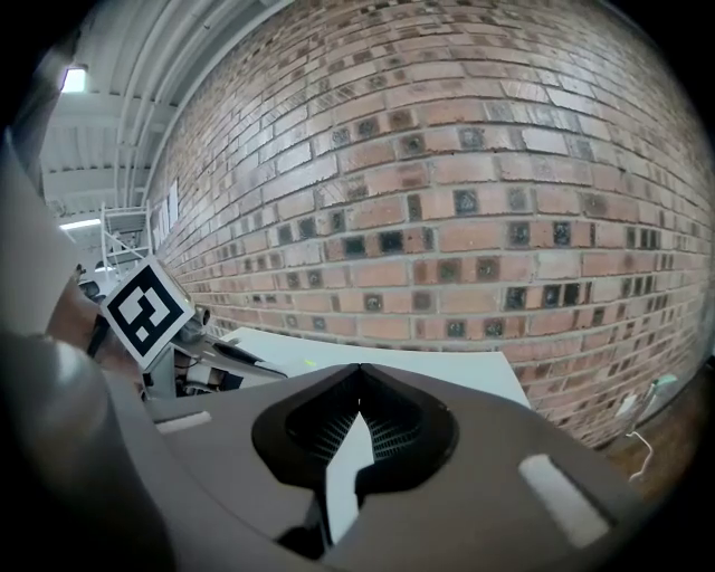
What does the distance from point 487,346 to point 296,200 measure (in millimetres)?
531

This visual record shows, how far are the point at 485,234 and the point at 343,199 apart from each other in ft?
0.911

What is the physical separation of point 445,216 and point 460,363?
273mm

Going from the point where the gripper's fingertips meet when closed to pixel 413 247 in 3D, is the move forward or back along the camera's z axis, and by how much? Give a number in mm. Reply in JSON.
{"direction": "forward", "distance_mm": 195}

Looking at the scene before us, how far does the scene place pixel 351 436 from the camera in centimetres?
17.8

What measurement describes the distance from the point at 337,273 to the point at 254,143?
0.479m

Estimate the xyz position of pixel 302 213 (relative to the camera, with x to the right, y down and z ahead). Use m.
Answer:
(-0.135, -0.160, 0.367)

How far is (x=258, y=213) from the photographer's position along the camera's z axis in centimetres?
41.8

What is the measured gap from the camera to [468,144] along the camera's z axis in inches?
8.64

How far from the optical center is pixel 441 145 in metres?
0.237

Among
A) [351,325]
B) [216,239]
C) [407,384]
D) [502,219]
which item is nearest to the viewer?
[407,384]

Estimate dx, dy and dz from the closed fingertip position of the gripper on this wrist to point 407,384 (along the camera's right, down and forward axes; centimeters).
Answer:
(3.1, -0.1, -3.0)

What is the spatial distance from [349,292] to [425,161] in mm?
301

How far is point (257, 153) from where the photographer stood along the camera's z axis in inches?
14.78

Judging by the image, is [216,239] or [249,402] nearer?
[249,402]

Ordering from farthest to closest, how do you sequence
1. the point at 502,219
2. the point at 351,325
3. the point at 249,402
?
the point at 351,325 > the point at 502,219 > the point at 249,402

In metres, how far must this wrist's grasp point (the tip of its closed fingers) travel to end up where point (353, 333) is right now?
0.294

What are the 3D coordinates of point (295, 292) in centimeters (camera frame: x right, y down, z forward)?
(-17.0, 2.6, 42.8)

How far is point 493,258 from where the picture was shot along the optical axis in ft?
0.832

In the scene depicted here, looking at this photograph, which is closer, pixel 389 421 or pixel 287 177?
pixel 389 421

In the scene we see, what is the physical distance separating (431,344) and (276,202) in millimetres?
501

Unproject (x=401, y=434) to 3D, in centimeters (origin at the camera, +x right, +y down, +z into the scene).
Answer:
(2.0, 7.3, 6.4)

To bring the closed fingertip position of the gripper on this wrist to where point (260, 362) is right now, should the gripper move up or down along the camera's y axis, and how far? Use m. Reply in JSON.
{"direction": "down", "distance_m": 0.044}

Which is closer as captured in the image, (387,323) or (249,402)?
(249,402)

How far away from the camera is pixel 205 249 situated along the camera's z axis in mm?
584

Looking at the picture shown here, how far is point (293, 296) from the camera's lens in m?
0.434

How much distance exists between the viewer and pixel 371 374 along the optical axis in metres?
0.090
